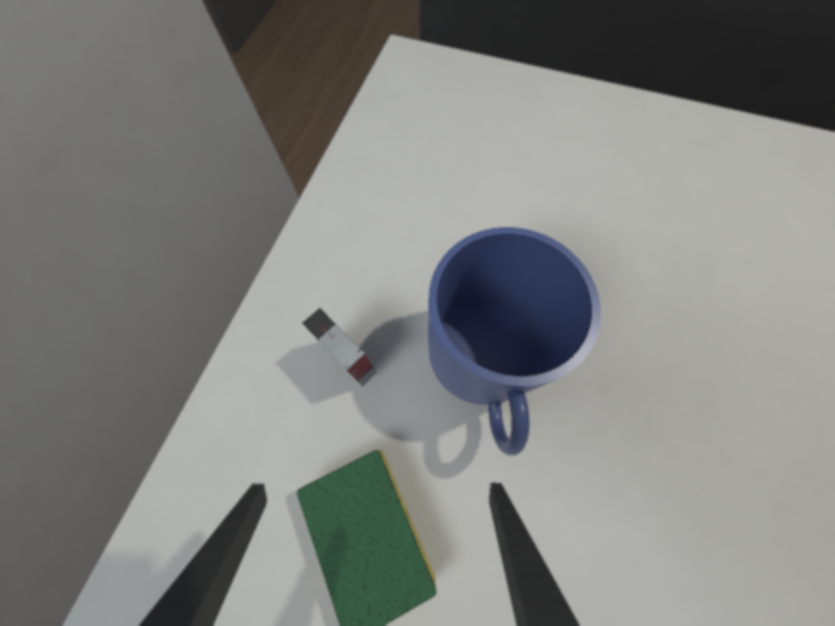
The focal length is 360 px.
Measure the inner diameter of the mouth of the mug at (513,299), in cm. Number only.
8.5
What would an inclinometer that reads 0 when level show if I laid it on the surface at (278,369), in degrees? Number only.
0
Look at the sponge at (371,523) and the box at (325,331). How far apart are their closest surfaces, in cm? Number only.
5.0
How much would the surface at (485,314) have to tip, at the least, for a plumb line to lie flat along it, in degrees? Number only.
90
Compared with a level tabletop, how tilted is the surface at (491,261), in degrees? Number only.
89
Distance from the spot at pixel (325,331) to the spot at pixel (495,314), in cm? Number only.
14.5
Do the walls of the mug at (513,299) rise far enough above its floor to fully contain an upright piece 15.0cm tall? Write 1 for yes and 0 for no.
0
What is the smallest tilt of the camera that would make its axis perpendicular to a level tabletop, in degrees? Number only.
20
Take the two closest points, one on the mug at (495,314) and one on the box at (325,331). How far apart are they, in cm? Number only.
4.3
